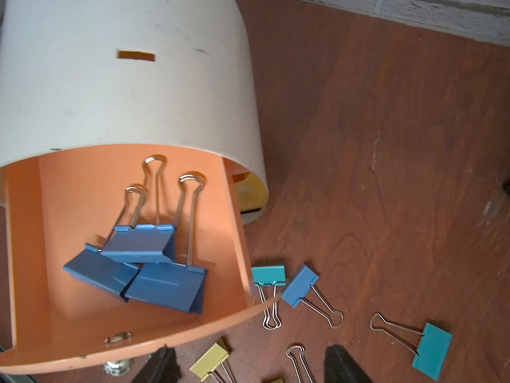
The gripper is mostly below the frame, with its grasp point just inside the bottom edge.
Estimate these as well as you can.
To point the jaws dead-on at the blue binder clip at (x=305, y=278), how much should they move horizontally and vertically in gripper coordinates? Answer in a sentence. It's 67 millimeters to the right and 129 millimeters down.
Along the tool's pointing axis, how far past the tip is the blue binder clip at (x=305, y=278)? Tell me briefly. Something like 204 millimeters.
